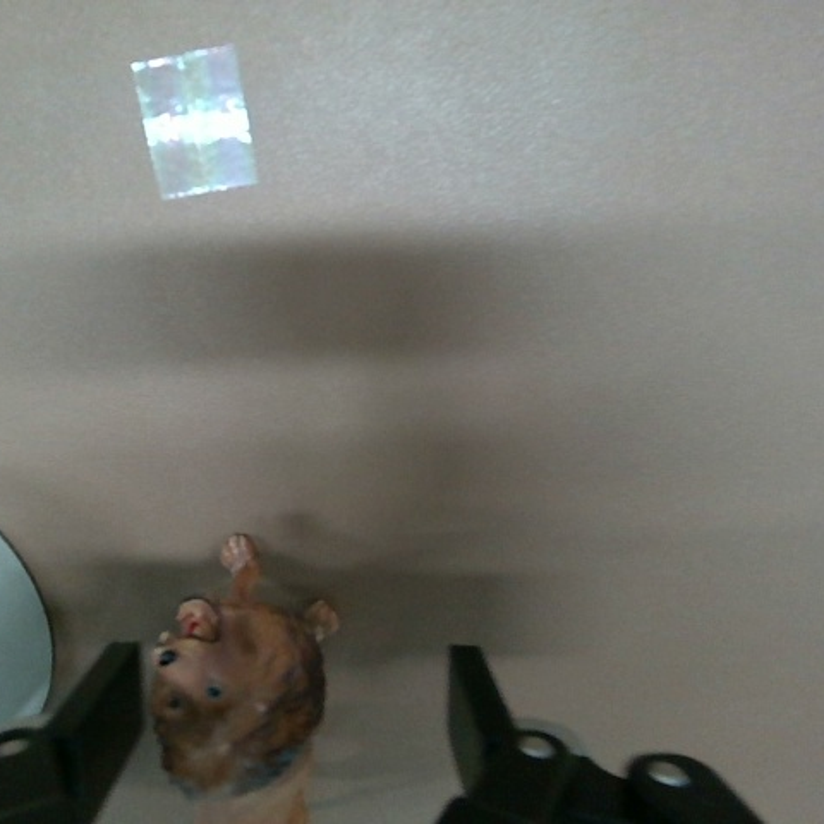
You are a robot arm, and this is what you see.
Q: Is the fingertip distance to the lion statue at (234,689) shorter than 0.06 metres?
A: Yes.
